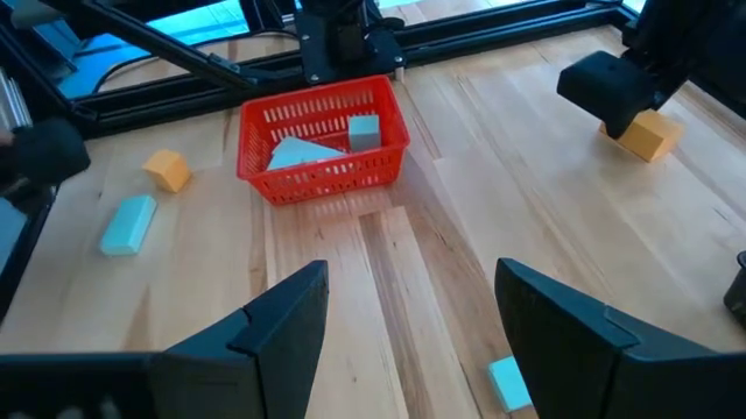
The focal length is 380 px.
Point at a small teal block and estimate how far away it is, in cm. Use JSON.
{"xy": [122, 238], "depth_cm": 34.8}
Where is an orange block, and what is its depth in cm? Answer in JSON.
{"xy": [167, 168], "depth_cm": 38.5}
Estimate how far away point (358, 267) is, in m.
0.323
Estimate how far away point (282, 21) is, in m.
0.607
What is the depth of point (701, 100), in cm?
41.1
